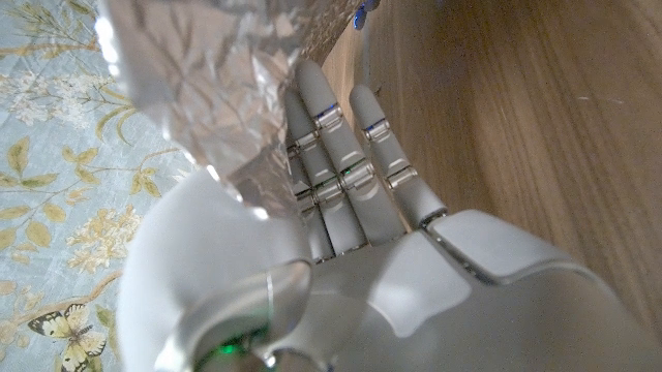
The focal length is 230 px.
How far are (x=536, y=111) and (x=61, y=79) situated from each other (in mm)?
665

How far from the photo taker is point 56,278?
0.302 metres

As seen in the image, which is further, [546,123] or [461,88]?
[461,88]

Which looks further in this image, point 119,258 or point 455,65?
point 119,258

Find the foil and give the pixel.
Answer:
[197, 93]

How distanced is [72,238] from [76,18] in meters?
0.408

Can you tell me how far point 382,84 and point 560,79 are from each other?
0.248 metres

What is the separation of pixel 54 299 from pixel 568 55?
0.597m

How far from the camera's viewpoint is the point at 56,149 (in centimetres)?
34.9

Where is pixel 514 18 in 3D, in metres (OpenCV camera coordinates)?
(0.184, -0.156, 0.225)

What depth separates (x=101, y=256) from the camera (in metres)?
0.333

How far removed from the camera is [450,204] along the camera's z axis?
246 mm

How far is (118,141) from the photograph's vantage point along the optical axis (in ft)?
1.301

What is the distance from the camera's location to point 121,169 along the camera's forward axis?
384 millimetres

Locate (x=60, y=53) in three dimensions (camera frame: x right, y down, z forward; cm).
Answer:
(-46.7, -22.4, 40.5)

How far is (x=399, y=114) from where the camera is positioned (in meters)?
0.343

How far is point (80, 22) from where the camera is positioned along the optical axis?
0.446 m
